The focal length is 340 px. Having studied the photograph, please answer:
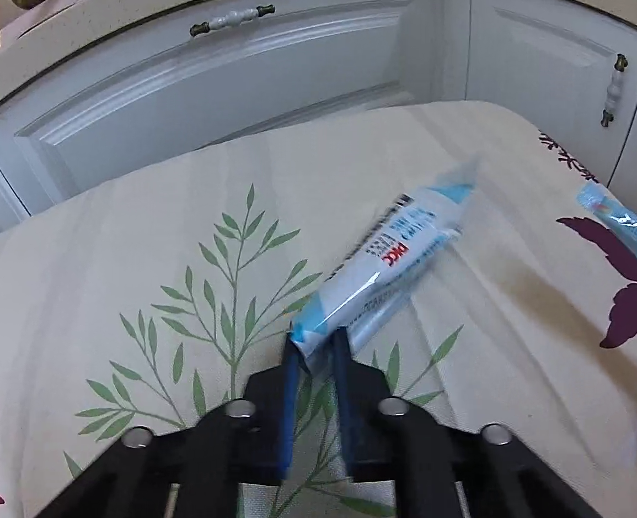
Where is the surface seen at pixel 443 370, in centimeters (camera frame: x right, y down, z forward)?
(4.8, 4.3, 11.9)

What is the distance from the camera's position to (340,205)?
189 millimetres

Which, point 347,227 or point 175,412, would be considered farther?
point 347,227

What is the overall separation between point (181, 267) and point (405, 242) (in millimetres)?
116

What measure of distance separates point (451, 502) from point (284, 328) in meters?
0.10

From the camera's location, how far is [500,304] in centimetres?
13.3

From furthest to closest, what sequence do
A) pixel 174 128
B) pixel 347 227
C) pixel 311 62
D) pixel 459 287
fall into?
pixel 311 62 → pixel 174 128 → pixel 347 227 → pixel 459 287

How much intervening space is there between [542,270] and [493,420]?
0.08m

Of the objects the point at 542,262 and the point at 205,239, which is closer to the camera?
the point at 542,262

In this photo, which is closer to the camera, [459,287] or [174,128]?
[459,287]

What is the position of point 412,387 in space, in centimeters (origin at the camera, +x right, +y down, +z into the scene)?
(3.5, 4.8, 11.7)

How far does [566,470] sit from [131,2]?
0.53 meters

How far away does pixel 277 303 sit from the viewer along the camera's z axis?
15.0 centimetres

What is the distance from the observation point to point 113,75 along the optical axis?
33.0 centimetres

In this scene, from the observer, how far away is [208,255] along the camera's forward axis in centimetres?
17.5

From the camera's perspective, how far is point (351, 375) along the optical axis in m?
0.10

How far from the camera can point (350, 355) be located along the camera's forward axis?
0.346 ft

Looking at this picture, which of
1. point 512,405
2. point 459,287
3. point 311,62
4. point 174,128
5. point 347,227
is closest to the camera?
point 512,405

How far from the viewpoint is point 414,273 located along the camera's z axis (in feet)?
0.47

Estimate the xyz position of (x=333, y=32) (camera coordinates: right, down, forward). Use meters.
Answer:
(0.024, -0.353, 0.444)

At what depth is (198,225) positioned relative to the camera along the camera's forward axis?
0.636 ft

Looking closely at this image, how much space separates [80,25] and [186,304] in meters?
0.38

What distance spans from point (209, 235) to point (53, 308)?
0.12 meters
